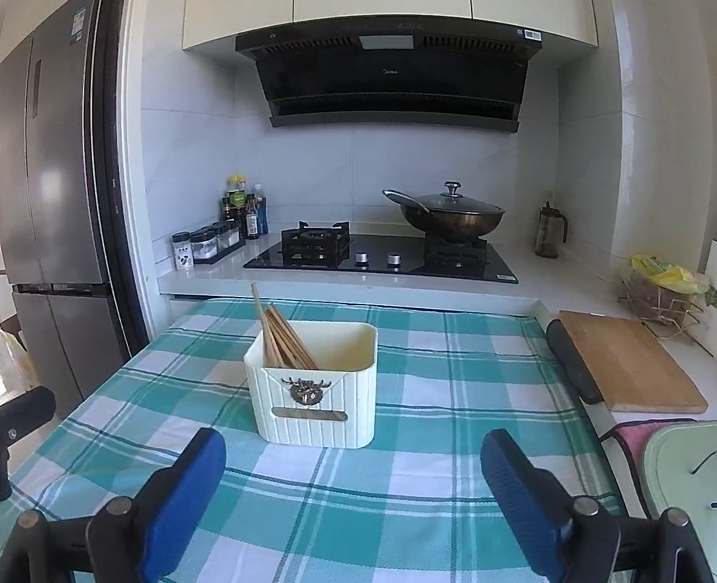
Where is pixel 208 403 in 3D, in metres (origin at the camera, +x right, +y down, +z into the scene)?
(-0.241, 0.175, 0.522)

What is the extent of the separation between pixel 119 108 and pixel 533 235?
1.440 meters

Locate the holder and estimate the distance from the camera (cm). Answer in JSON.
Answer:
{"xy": [314, 386], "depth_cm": 40.2}

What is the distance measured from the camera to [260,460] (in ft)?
1.368

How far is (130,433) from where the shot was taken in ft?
1.432

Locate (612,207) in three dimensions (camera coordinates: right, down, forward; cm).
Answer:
(67.5, -24.3, 77.1)

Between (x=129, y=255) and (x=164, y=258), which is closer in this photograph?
(x=129, y=255)

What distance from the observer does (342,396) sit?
409 millimetres

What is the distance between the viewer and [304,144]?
4.298 feet

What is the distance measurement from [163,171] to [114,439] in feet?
2.608

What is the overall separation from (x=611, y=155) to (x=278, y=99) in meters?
1.072

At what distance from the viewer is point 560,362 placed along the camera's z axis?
593mm

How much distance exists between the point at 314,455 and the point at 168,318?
2.565 feet

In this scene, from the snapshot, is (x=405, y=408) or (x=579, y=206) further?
(x=579, y=206)

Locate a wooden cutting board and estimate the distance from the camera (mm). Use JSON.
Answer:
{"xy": [630, 360], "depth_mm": 477}

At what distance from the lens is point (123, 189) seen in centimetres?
78.1

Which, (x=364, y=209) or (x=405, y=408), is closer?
(x=405, y=408)

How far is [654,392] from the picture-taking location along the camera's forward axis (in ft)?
1.289

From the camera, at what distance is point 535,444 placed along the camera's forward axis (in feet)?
1.411
